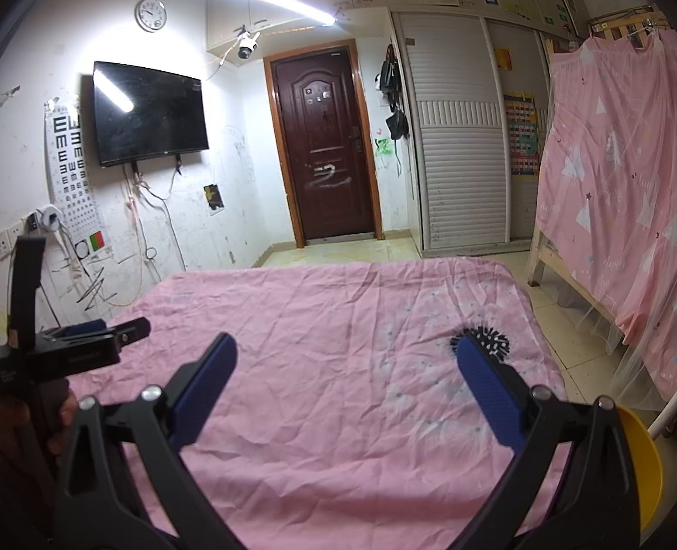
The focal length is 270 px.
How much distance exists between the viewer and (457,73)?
141.6cm

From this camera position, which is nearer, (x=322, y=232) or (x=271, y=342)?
(x=271, y=342)

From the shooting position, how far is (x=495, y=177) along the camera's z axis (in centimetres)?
172.6

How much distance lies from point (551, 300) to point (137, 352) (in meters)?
1.861

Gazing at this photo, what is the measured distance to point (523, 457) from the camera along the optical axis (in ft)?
0.140

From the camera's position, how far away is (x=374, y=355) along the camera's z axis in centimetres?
22.1

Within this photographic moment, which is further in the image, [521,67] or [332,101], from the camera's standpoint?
[332,101]

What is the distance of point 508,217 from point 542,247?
63.0cm

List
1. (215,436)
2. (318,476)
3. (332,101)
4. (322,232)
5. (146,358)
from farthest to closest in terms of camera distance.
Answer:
(322,232), (332,101), (146,358), (215,436), (318,476)

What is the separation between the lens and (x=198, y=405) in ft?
0.235

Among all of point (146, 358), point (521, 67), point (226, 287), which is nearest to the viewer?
point (146, 358)

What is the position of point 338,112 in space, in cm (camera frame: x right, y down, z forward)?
(-1.2, -159.4, 230.4)

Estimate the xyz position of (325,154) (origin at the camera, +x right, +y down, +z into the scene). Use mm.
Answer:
(-138, -1191, 2490)

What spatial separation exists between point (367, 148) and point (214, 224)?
1.524 m

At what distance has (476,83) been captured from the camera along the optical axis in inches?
55.94

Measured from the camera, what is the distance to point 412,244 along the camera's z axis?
2443 mm

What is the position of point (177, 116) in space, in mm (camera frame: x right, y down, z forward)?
(-1005, -962, 1228)

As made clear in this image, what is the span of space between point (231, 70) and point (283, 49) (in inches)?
21.40

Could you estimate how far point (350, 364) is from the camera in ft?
0.707

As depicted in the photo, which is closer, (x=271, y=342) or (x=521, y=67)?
(x=271, y=342)

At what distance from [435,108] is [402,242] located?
1.301 m

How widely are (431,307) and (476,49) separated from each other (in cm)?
221.6

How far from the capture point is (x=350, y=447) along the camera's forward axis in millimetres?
145
